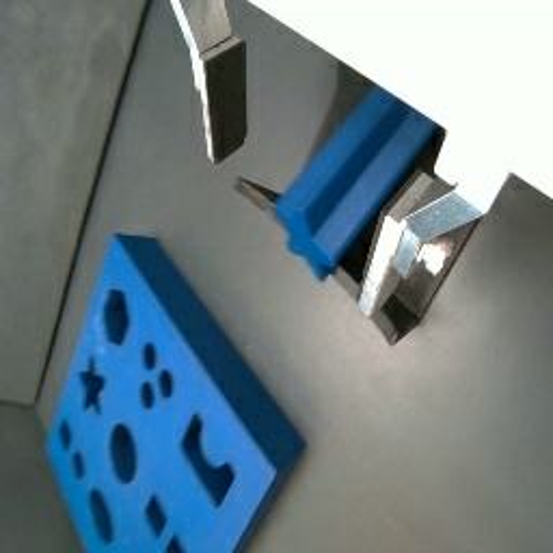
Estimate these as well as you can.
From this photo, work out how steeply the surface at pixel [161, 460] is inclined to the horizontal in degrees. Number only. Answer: 0
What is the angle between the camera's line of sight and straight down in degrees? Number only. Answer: 31
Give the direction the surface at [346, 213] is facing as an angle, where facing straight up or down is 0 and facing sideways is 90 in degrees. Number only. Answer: 36
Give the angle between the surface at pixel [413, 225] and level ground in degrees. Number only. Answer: 48
